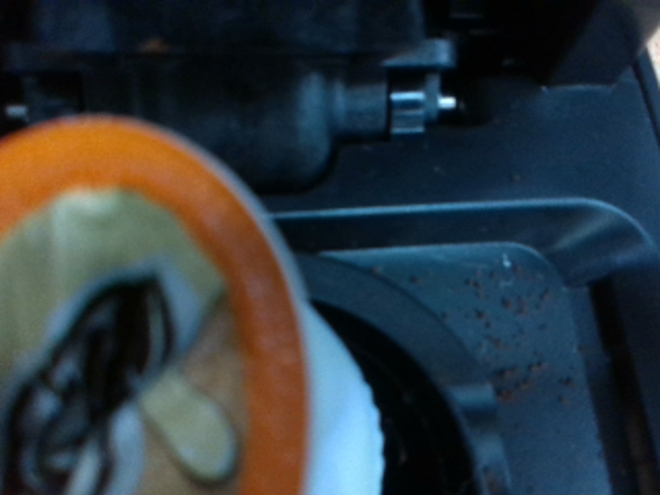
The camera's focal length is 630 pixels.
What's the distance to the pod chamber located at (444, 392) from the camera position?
75mm

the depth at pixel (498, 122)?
86mm

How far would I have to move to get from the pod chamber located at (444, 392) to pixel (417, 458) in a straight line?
9mm

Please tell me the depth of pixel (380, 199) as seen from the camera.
80mm

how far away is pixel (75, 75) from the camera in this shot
78mm

